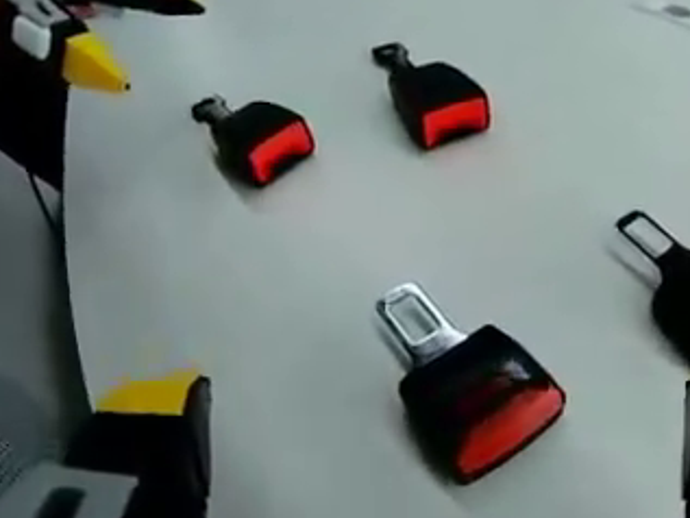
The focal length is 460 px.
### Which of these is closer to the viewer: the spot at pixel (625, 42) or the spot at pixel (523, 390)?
The spot at pixel (523, 390).

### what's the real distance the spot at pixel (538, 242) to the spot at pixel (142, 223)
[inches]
Somewhere around 10.0 inches.

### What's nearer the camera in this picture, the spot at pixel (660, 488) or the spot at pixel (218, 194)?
The spot at pixel (660, 488), by the look of it.

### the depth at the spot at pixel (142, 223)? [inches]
It's roughly 11.9 inches from the lens.

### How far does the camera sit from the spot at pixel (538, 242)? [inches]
8.6 inches, roughly.

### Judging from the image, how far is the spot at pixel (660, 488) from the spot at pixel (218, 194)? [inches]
They're about 11.6 inches apart.

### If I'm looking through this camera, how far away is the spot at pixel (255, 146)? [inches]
The camera is 10.8 inches from the spot at pixel (255, 146).

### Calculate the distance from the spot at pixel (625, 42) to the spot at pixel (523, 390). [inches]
13.6 inches or so.

